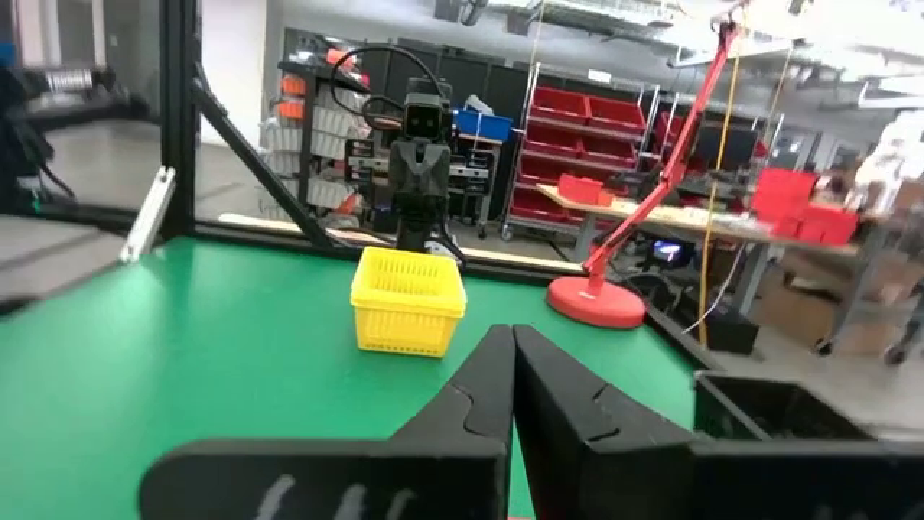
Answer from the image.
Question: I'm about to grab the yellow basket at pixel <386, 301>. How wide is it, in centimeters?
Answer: Roughly 10.8 centimeters.

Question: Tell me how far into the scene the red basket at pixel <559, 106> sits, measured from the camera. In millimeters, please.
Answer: Roughly 4045 millimeters from the viewpoint.

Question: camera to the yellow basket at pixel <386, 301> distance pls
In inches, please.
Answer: The depth is 17.6 inches.

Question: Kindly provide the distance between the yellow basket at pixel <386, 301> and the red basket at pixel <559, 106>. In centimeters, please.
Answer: Roughly 396.2 centimeters in a straight line.

